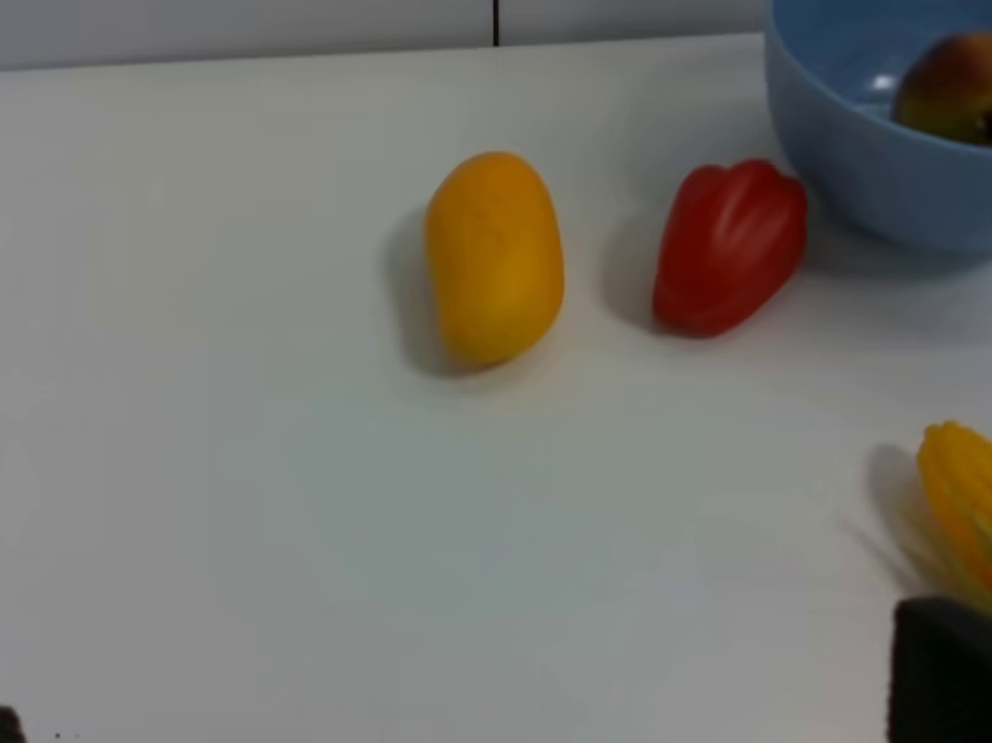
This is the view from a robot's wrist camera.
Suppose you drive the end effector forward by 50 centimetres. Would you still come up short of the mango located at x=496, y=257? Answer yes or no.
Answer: no
